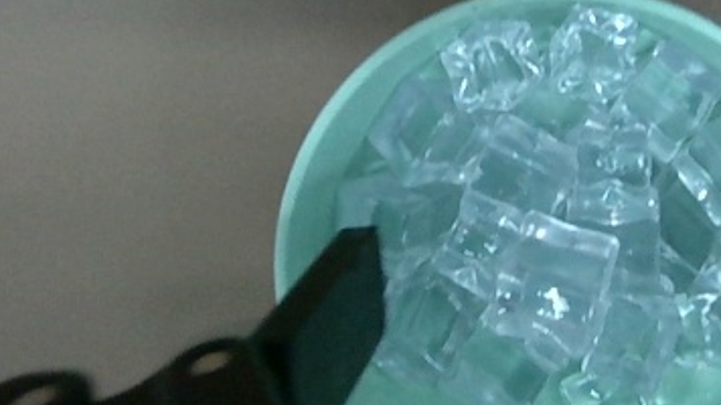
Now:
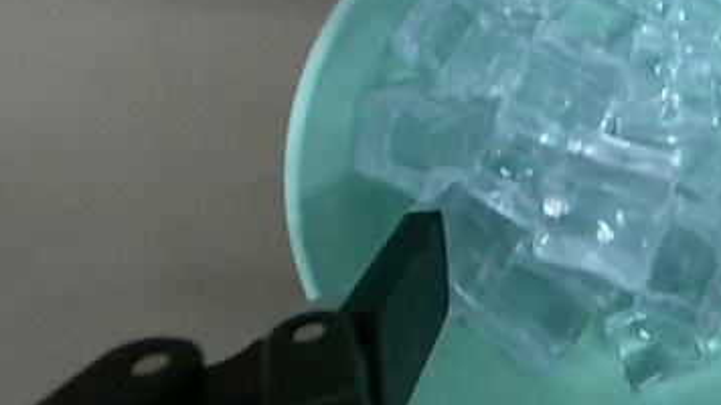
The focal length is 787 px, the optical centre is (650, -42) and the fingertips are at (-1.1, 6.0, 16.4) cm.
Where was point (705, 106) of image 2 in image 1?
[642, 190]
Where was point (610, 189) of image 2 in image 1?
[558, 268]
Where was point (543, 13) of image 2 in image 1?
[502, 108]
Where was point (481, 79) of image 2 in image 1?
[448, 168]
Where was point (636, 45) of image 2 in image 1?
[581, 139]
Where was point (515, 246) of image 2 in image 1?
[479, 316]
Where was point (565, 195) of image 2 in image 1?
[519, 275]
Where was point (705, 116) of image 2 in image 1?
[643, 199]
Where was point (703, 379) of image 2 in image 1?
out of view
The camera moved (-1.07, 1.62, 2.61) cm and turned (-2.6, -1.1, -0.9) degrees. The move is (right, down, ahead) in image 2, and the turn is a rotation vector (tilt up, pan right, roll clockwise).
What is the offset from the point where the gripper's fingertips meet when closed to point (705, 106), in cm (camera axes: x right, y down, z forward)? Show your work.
In image 1: (642, 190)
Lens distortion: small
Without the rotation = (642, 190) rotated by (2.6, 1.1, 0.9) degrees = (654, 152)
Parallax in x = 654 - 705 = -51 px
Pixels from centre = 654 - 650 = 4 px
Depth = (focal length * move right - pixels from centre * move ahead) / parallax = (787 * (-1.07) - 4 * 2.61) / (-51) = (-842.09 - 10.44) / (-51) = -852.53 / (-51) = 16.7 cm
Right of the camera = (x - centre x) * depth / focal length = (705 - 650) * 16.7 / 787 = 1.2 cm
Down from the camera = (y - centre y) * depth / focal length = (106 - (-42)) * 16.7 / 787 = 3.1 cm
From the fingertips = (right, down, depth) - fingertips = (1.2, 3.1, 16.7) - (-1.1, 6.0, 16.4) = (2.3, -2.9, 0.3) cm
Would the fingertips close on that exact spot? no
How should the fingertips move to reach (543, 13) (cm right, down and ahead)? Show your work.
In image 1: (502, 108)
Lens distortion: small
Without the rotation = (502, 108) rotated by (2.6, 1.1, 0.9) degrees = (517, 69)
Parallax in y = 69 - 13 = 56 px
Pixels from centre = 69 - (-42) = 111 px
Depth = (focal length * move down - pixels from centre * move ahead) / parallax = (787 * 1.62 - 111 * 2.61) / 56 = (1274.94 - 289.71) / 56 = 985.23 / 56 = 17.6 cm
Right of the camera = (x - centre x) * depth / focal length = (543 - 650) * 17.6 / 787 = -2.4 cm
Down from the camera = (y - centre y) * depth / focal length = (13 - (-42)) * 17.6 / 787 = 1.2 cm
From the fingertips = (right, down, depth) - fingertips = (-2.4, 1.2, 17.6) - (-1.1, 6.0, 16.4) = (-1.3, -4.8, 1.2) cm
Would the fingertips close on that exact spot? no
